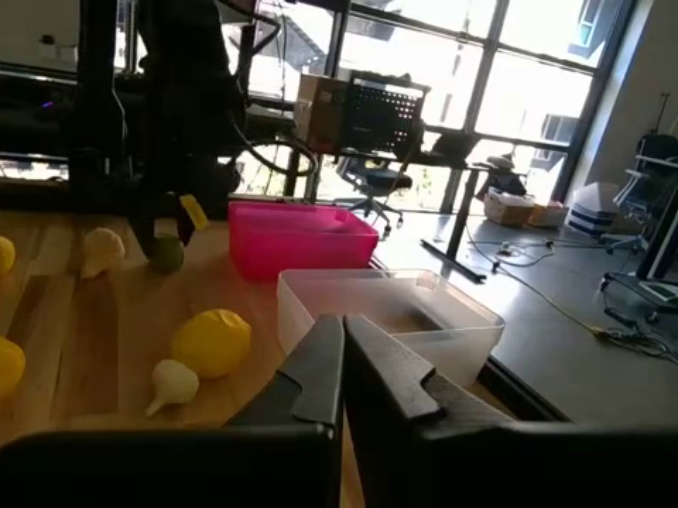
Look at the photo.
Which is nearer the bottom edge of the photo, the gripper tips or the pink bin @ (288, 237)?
The gripper tips are nearer the bottom of the photo than the pink bin @ (288, 237).

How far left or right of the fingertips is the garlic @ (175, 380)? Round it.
About 10 centimeters to the left, I think.

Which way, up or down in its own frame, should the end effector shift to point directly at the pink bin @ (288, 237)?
Shift down.

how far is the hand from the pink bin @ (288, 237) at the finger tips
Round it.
Something like 44 centimeters.

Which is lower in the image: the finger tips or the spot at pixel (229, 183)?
In the image, the finger tips appear lower than the spot at pixel (229, 183).

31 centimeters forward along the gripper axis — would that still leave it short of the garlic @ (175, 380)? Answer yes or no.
no

